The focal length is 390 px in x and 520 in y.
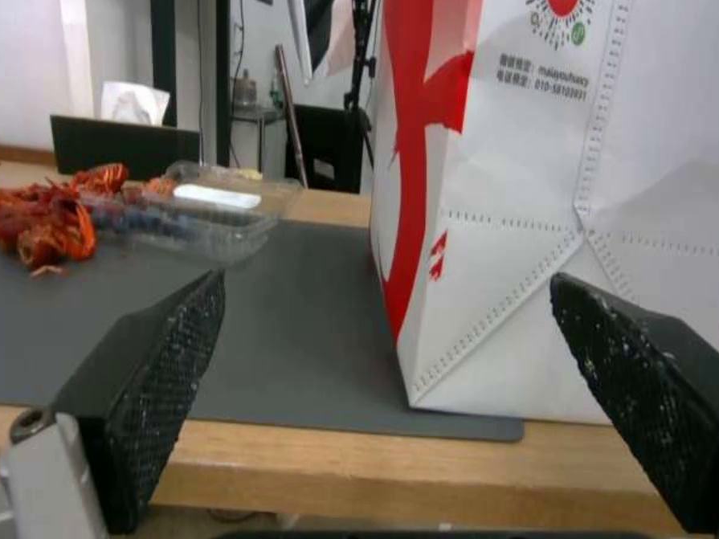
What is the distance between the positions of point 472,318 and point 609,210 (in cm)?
9.1

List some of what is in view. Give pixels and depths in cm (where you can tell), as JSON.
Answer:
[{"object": "mat", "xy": [288, 328], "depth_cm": 32.2}, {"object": "tray", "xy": [199, 210]}, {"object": "shells", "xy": [42, 215]}]

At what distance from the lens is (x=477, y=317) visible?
229 millimetres

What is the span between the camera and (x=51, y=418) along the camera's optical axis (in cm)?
6.7

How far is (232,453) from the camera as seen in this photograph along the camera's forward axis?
204 millimetres

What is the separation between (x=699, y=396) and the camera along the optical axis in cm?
7.3

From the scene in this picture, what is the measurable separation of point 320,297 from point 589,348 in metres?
0.291

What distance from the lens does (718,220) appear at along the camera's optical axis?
221mm

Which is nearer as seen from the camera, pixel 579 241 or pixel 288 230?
pixel 579 241

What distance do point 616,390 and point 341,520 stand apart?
0.500 feet

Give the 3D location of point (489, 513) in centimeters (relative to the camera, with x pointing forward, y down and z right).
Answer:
(20.0, 9.4, 6.6)

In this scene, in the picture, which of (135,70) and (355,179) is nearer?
(135,70)

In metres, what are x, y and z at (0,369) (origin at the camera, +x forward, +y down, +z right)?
(0.237, 0.047, -0.226)

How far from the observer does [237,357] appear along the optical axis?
27.8 centimetres

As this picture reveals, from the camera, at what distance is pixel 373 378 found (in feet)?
0.890

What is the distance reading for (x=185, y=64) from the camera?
3.649 ft

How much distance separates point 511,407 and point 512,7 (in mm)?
172

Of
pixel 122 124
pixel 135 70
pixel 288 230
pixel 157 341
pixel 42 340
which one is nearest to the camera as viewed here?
pixel 157 341
